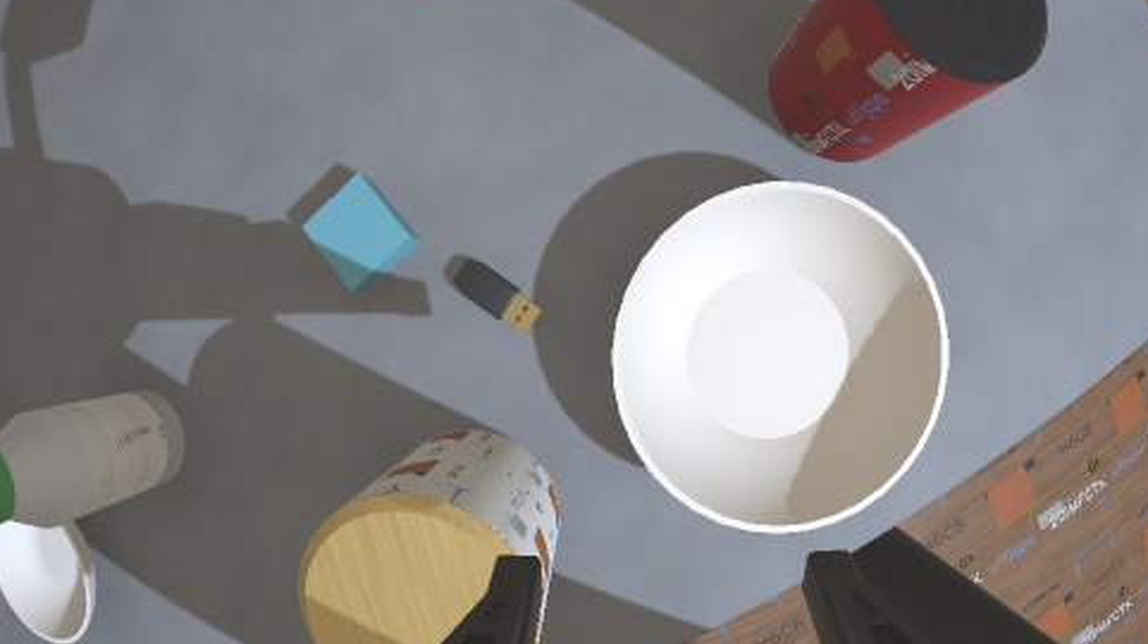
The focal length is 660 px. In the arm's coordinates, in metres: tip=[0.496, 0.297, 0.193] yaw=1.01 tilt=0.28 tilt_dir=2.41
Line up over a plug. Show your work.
Plug: at (495, 294)
Spot straight below the gripper: (638, 450)
Gap right in the image ~ -0.059 m
Gap up in the image ~ 0.067 m
Image right, in the arm's axes = (cos(yaw), sin(yaw)) = (cos(1.01), sin(1.01)) = (0.532, 0.847)
Image up, in the arm's axes = (-sin(yaw), cos(yaw)) = (-0.847, 0.532)
Move = gap right * image right + gap up * image up = -0.059 * (0.532, 0.847) + 0.067 * (-0.847, 0.532) = (-0.088, -0.014) m
Target = tip + move = (0.496, 0.297) + (-0.088, -0.014) = (0.408, 0.283) m
Distance to move = sqrt((-0.088)**2 + (-0.014)**2) = 0.089 m
Lined up before the move (within 0.02 m)? 0.089 >= 0.02, so no
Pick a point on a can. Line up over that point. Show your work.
Can: at (421, 554)
Spot straight below the gripper: (638, 450)
Gap right in the image ~ -0.066 m
Gap up in the image ~ -0.006 m
Image right, in the arm's axes = (cos(yaw), sin(yaw)) = (cos(1.01), sin(1.01)) = (0.532, 0.847)
Image up, in the arm's axes = (-sin(yaw), cos(yaw)) = (-0.847, 0.532)
Move = gap right * image right + gap up * image up = -0.066 * (0.532, 0.847) + (-0.006) * (-0.847, 0.532) = (-0.030, -0.059) m
Target = tip + move = (0.496, 0.297) + (-0.030, -0.059) = (0.466, 0.238) m
Distance to move = sqrt((-0.030)**2 + (-0.059)**2) = 0.066 m
Lined up before the move (within 0.02 m)? 0.066 >= 0.02, so no
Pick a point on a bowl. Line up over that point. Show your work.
Bowl: at (779, 356)
Spot straight below the gripper: (638, 450)
Gap right in the image ~ 0.060 m
Gap up in the image ~ 0.040 m
Image right, in the arm's axes = (cos(yaw), sin(yaw)) = (cos(1.01), sin(1.01)) = (0.532, 0.847)
Image up, in the arm's axes = (-sin(yaw), cos(yaw)) = (-0.847, 0.532)
Move = gap right * image right + gap up * image up = 0.060 * (0.532, 0.847) + 0.040 * (-0.847, 0.532) = (-0.002, 0.072) m
Target = tip + move = (0.496, 0.297) + (-0.002, 0.072) = (0.494, 0.369) m
Distance to move = sqrt((-0.002)**2 + 0.072**2) = 0.072 m
Lined up before the move (within 0.02 m)? 0.072 >= 0.02, so no
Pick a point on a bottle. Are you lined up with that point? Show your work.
Bottle: at (70, 461)
Spot straight below the gripper: (638, 450)
Gap right in the image ~ -0.222 m
Gap up in the image ~ 0.005 m
Image right, in the arm's axes = (cos(yaw), sin(yaw)) = (cos(1.01), sin(1.01)) = (0.532, 0.847)
Image up, in the arm's axes = (-sin(yaw), cos(yaw)) = (-0.847, 0.532)
Move = gap right * image right + gap up * image up = -0.222 * (0.532, 0.847) + 0.005 * (-0.847, 0.532) = (-0.122, -0.185) m
Target = tip + move = (0.496, 0.297) + (-0.122, -0.185) = (0.374, 0.112) m
Distance to move = sqrt((-0.122)**2 + (-0.185)**2) = 0.222 m
Lined up (within 0.02 m)? 0.222 >= 0.02, so no
